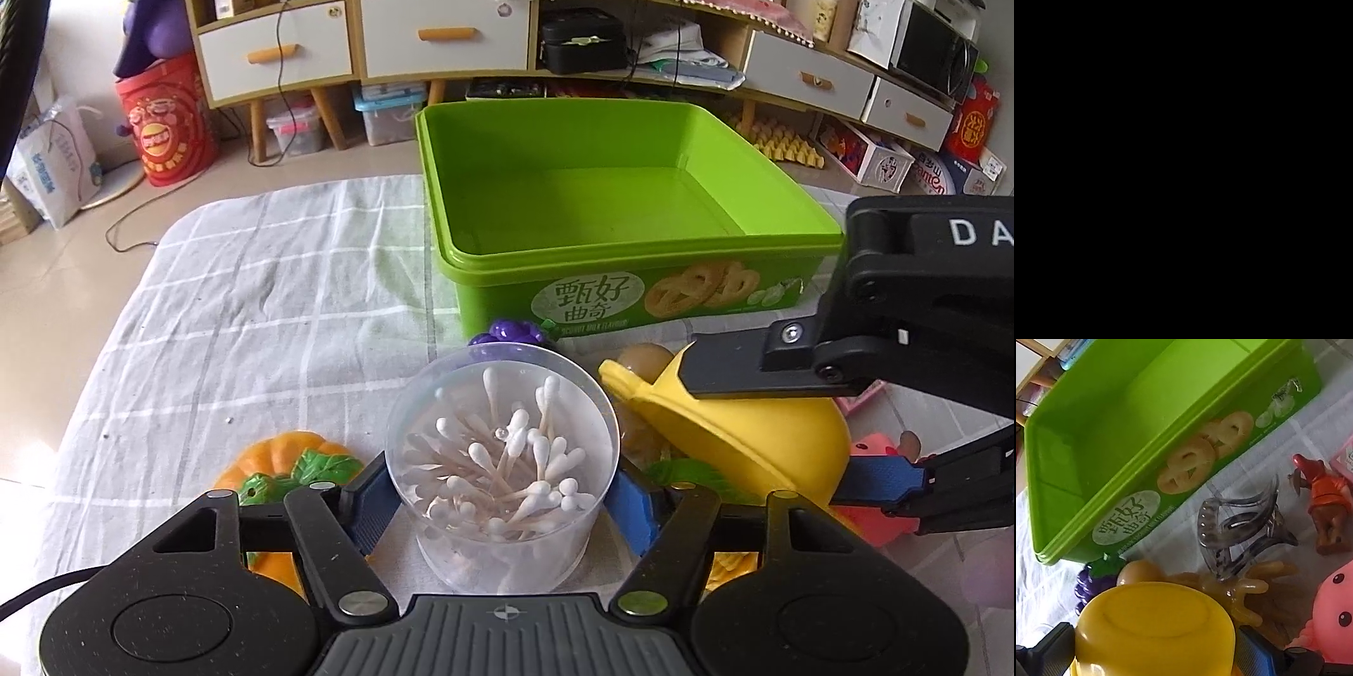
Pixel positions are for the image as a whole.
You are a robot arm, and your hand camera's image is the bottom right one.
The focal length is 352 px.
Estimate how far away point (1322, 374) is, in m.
0.205
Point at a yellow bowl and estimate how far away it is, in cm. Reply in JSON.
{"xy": [1155, 656], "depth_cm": 11.1}
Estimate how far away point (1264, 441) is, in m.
0.221
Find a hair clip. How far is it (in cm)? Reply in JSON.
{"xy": [1240, 524], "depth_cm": 17.2}
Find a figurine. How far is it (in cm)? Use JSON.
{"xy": [1327, 505], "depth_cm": 16.9}
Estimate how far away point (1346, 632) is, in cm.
12.2
